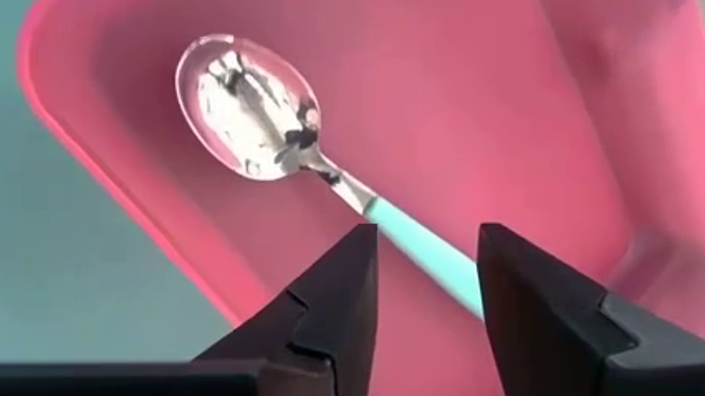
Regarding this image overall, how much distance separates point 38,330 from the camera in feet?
0.581

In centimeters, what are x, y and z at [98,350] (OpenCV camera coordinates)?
(-8.3, 5.0, 18.6)

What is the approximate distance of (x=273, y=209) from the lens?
202 millimetres

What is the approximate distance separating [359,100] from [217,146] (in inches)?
2.38

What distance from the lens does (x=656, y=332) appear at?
0.064 meters

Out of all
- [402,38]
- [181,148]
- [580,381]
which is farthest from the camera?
[402,38]

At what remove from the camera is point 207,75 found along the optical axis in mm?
168

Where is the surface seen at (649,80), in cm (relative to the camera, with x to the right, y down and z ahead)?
(12.8, -5.1, 22.2)

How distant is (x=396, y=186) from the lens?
0.728 feet

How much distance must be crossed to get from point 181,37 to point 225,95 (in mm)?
28

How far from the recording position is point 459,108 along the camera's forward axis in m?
0.228

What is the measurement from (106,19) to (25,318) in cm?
9.5

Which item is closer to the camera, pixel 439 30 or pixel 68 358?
pixel 68 358

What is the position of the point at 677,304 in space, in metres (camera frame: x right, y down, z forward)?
(0.160, 0.052, 0.258)

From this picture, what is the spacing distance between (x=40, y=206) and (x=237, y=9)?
87mm

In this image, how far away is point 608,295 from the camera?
0.243ft

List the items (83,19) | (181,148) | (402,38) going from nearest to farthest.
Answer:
(83,19)
(181,148)
(402,38)

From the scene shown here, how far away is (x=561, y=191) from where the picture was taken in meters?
0.263

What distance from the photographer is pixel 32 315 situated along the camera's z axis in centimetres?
17.5

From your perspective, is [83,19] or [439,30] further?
[439,30]

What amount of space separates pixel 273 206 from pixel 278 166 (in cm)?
2.3
